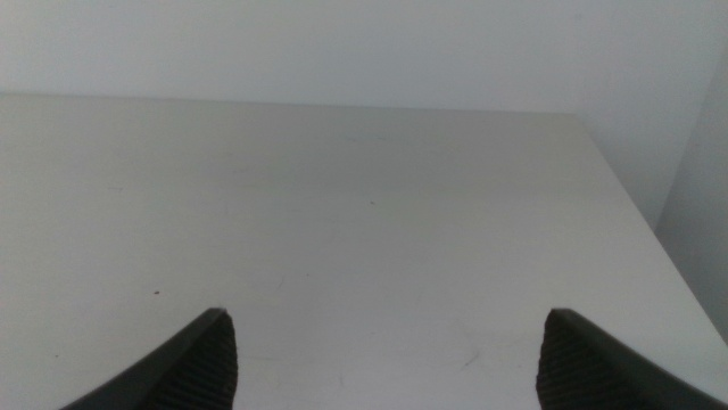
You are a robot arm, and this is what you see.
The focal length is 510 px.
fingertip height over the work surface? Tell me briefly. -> The drop is 154 millimetres.
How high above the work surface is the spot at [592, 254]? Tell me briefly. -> It's 0 millimetres up.
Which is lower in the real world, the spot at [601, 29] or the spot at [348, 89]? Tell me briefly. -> It's the spot at [348, 89].
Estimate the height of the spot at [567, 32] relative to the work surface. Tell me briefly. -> Its height is 88 millimetres.
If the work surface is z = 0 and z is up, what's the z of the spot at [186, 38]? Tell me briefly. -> It's 70 millimetres up.
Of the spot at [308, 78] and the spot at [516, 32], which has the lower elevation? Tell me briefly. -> The spot at [308, 78] is lower.
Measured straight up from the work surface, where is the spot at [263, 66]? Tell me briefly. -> It's 40 millimetres up.
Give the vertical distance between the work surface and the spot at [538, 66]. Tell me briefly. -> It's 49 millimetres up.
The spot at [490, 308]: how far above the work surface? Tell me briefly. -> Its height is 0 millimetres.
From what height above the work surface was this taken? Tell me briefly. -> It's 246 millimetres up.
